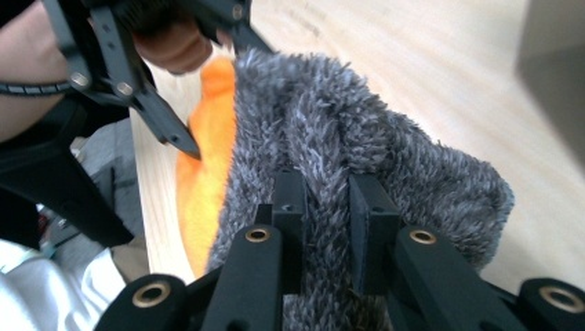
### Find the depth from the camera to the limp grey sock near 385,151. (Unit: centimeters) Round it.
9 cm.

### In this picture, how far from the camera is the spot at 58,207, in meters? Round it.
0.45 m.

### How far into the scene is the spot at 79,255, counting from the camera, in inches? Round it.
47 in.

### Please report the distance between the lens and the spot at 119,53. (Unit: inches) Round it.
6 in.

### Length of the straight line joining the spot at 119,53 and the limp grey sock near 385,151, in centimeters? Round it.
13 cm.

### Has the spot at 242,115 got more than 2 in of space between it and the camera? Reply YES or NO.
YES.

